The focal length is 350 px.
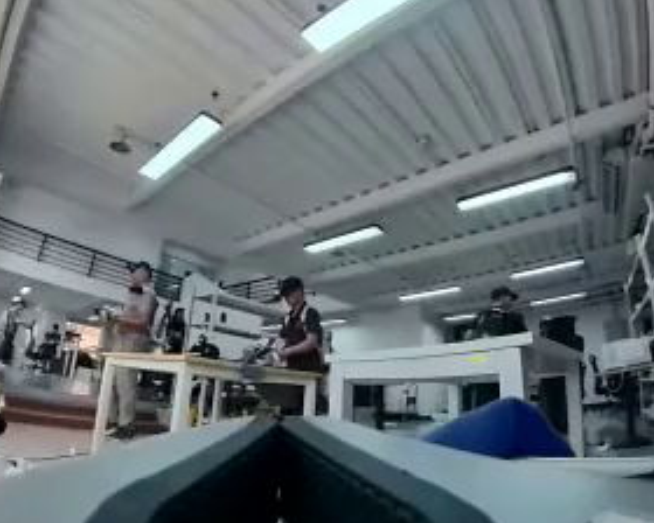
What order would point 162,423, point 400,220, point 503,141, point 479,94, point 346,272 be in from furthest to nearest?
point 346,272
point 400,220
point 162,423
point 503,141
point 479,94

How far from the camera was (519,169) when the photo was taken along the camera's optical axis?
11.509 ft

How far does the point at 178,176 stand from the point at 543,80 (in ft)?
11.893

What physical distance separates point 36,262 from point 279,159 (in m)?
3.210

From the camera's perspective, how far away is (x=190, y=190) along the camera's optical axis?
12.995 ft

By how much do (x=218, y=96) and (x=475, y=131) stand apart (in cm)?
229.0

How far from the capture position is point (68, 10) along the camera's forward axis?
168.6cm

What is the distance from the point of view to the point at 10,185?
3.318m

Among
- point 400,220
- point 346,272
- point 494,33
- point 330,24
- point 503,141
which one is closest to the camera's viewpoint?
point 330,24

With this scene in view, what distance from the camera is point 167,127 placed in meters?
2.917

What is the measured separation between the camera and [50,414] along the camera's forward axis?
2.604 metres

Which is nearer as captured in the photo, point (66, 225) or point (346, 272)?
point (66, 225)

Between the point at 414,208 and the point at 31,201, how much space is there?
4.782 m

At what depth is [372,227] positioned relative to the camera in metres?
4.161

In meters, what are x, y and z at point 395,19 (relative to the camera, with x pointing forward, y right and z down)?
(1.856, 0.445, -1.419)

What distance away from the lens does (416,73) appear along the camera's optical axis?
97.08 inches

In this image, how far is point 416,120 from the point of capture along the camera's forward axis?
2.955 metres

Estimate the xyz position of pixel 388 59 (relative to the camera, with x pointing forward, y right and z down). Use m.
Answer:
(2.341, 0.475, -1.439)

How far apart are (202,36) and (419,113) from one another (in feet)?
6.023

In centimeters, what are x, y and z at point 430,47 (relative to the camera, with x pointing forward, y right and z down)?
(224.2, 76.2, -147.8)

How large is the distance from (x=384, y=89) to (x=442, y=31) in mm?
648

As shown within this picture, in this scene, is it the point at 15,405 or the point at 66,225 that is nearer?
the point at 15,405

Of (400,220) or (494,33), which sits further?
(400,220)
